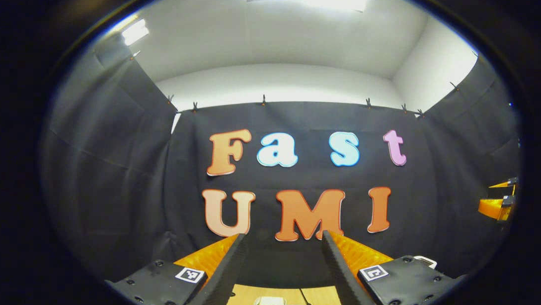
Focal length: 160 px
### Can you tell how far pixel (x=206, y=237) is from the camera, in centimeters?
About 68.3 cm

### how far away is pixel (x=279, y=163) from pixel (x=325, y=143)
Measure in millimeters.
About 306 mm

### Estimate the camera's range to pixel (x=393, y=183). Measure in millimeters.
About 677 mm

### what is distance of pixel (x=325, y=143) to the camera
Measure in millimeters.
About 886 mm

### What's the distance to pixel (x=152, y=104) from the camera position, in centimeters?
About 82.6 cm

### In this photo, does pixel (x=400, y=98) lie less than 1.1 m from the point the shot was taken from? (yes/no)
No

